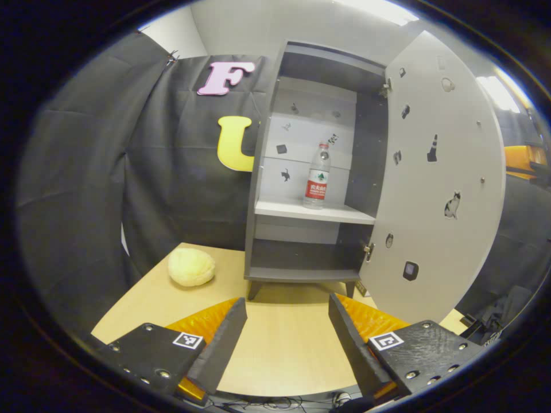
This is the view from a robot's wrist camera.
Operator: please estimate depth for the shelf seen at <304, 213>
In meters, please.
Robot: 0.486 meters
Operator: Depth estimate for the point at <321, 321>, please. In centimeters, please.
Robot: 45.2 centimeters
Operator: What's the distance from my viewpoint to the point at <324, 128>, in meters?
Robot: 0.699 meters
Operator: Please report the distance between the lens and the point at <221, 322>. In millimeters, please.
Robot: 99 millimeters
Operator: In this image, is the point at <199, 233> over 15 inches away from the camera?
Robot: yes
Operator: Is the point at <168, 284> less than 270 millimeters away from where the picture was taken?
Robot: no
